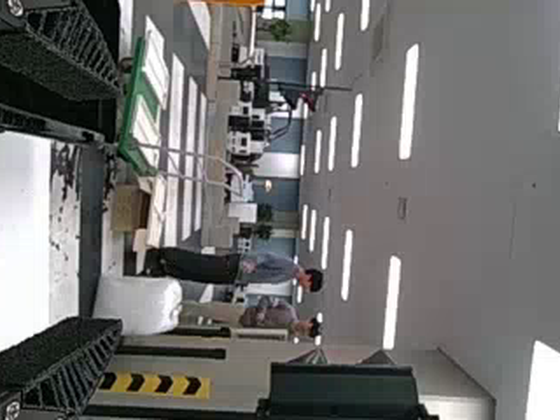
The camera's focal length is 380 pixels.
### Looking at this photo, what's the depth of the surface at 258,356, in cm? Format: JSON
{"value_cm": 282}

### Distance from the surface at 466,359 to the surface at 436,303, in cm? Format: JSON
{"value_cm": 63}

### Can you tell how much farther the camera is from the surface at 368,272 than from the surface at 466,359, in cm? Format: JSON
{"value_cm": 281}

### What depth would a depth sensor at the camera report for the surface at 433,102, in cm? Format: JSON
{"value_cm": 390}

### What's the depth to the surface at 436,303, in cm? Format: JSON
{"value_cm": 353}

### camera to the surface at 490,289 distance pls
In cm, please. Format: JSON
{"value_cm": 272}

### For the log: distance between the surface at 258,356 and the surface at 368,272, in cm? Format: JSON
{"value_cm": 332}

